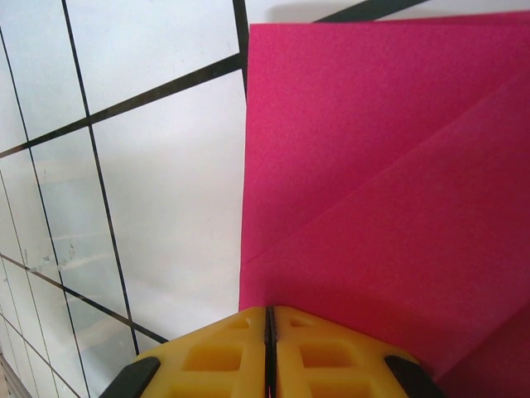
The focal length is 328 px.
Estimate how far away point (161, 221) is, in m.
0.124
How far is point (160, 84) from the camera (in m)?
0.107
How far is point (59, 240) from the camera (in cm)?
21.1
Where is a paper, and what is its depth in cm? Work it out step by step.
Location: (389, 165)
Edge pixels: (384, 21), (384, 339)
Span in the image = 339 - 21 = 318 px
Physical span ≈ 6.1 cm
Distance = focal length × physical span / span in the image = 328 × 6.1 / 318 = 6.3 cm
